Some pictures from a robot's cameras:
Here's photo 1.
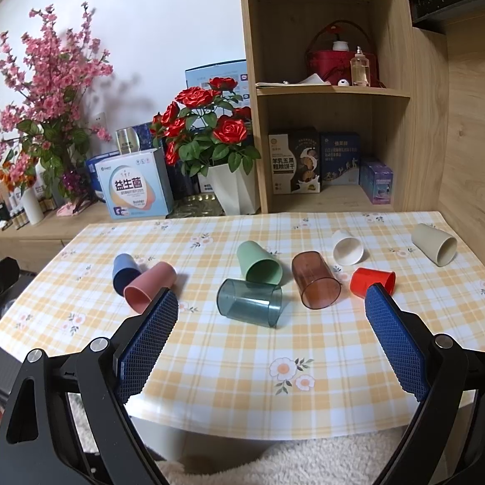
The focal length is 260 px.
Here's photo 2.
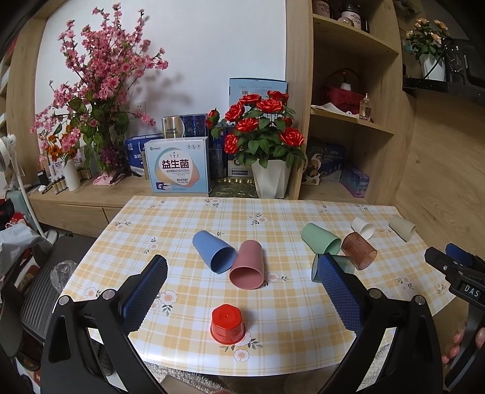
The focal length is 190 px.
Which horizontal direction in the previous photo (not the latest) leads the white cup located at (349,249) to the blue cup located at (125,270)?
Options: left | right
left
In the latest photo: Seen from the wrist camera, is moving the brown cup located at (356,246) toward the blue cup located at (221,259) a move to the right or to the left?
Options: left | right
left
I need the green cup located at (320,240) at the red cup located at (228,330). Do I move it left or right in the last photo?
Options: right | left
left
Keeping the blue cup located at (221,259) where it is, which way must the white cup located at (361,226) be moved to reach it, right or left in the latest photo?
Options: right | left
left
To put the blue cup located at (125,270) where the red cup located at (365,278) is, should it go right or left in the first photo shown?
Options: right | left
right
